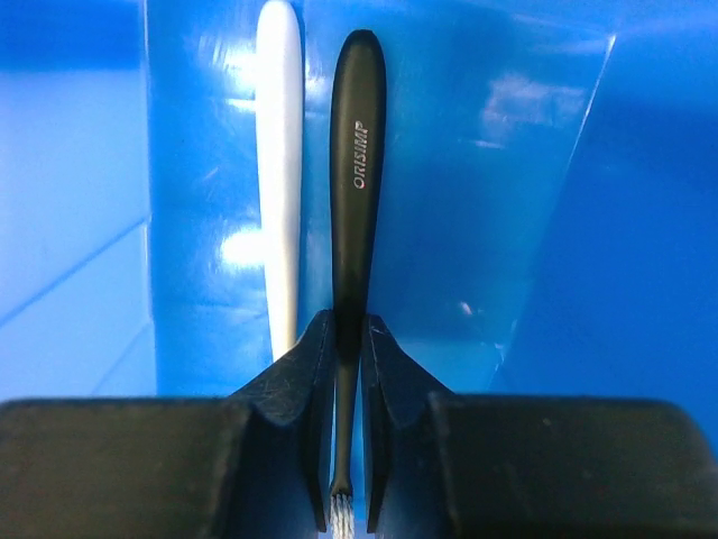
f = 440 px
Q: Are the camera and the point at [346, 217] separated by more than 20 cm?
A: No
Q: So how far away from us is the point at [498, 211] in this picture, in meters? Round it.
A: 0.14 m
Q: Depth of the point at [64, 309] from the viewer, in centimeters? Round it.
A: 10 cm
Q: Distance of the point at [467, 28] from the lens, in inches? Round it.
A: 5 in
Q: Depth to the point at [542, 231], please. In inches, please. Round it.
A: 6 in
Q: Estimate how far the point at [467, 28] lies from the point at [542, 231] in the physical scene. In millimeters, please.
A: 65 mm
